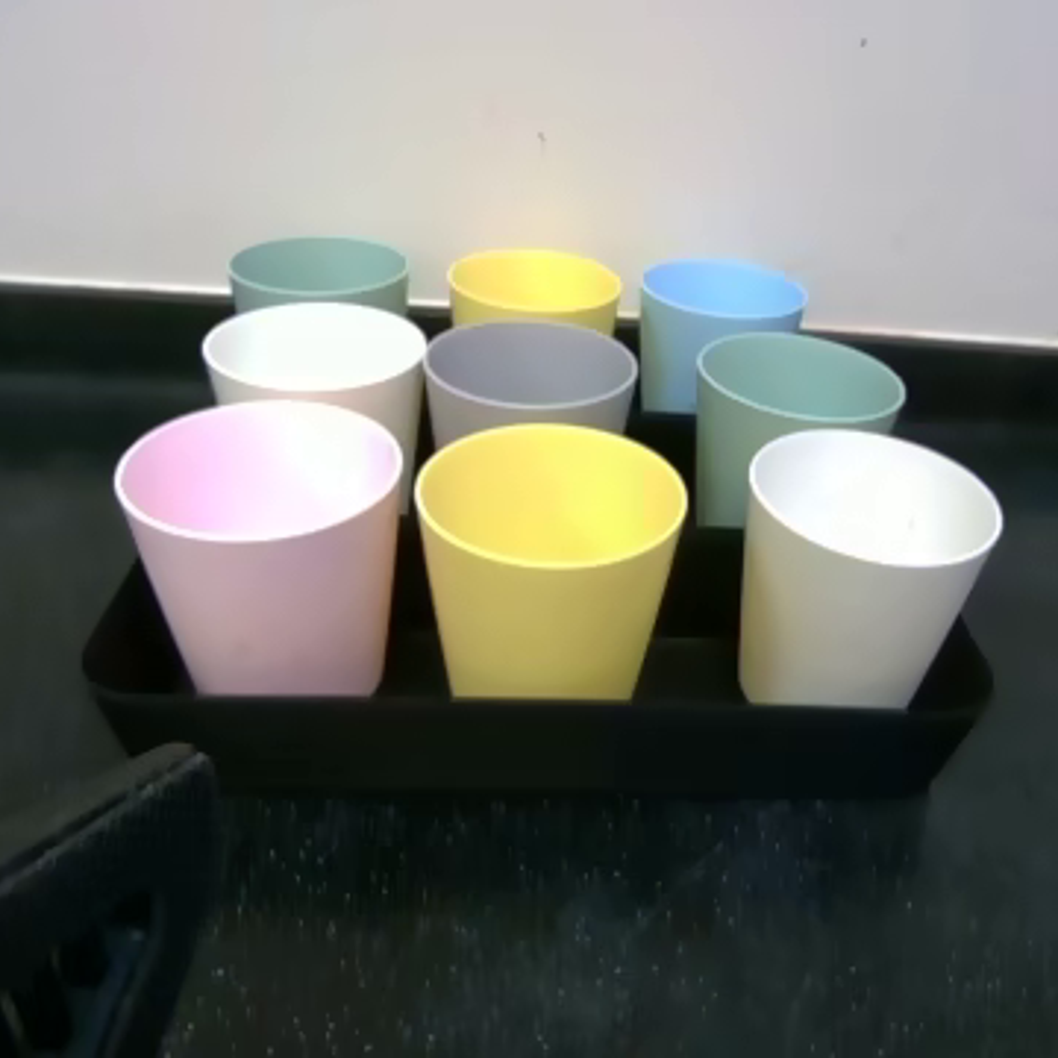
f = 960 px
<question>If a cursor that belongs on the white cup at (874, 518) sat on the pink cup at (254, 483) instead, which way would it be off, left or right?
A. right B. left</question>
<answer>B</answer>
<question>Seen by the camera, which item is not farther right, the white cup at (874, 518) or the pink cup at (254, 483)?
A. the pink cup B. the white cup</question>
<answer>A</answer>
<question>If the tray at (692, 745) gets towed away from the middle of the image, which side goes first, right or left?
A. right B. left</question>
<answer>A</answer>
